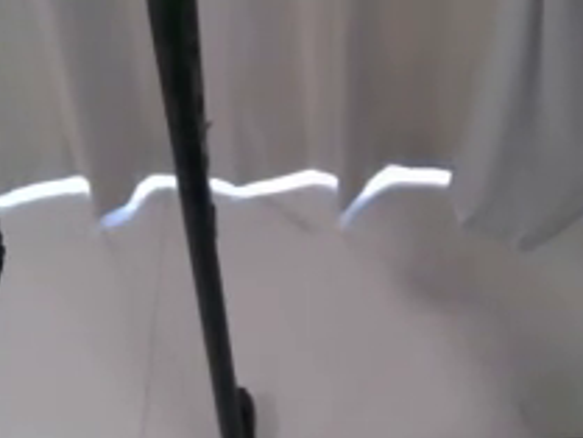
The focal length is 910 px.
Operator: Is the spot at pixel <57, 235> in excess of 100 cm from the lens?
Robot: yes
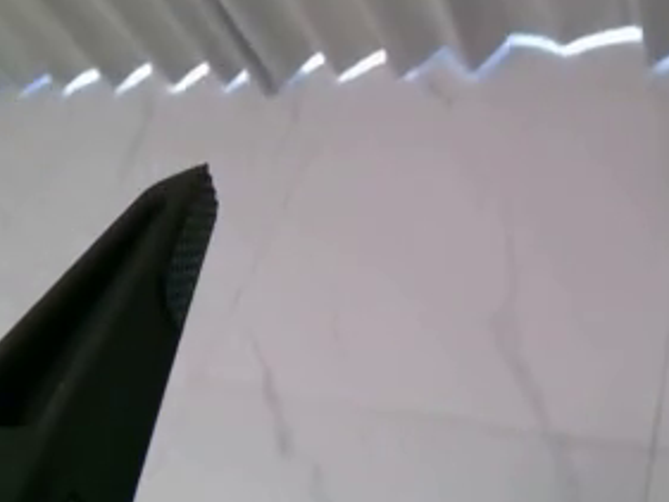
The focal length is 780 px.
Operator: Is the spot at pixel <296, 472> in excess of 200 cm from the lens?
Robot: no
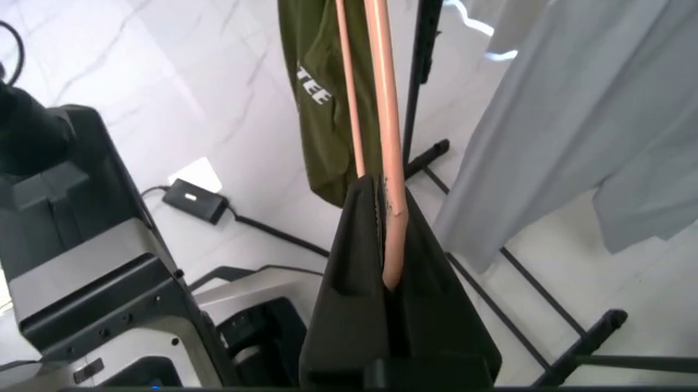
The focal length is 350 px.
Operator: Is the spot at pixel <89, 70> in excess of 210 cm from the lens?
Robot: no
